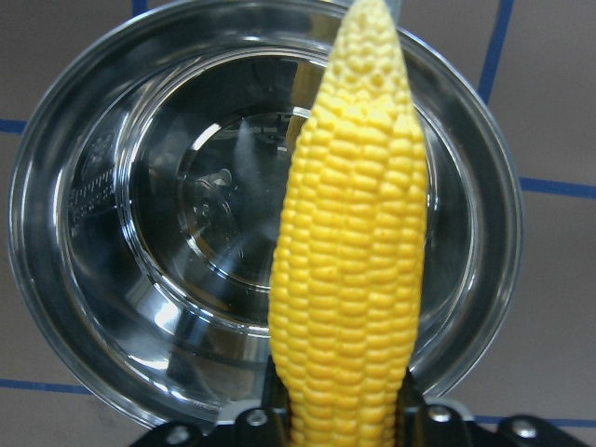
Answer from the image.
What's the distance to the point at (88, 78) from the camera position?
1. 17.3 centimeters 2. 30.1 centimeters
1. 17.3 centimeters
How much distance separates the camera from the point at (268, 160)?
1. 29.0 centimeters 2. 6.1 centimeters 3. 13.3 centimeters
1. 29.0 centimeters
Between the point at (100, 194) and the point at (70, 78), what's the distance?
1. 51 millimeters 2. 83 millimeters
2. 83 millimeters
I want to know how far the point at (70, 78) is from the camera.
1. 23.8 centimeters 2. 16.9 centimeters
2. 16.9 centimeters
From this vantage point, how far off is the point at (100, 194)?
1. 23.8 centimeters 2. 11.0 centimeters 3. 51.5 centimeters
1. 23.8 centimeters
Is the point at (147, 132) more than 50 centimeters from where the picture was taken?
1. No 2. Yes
1. No
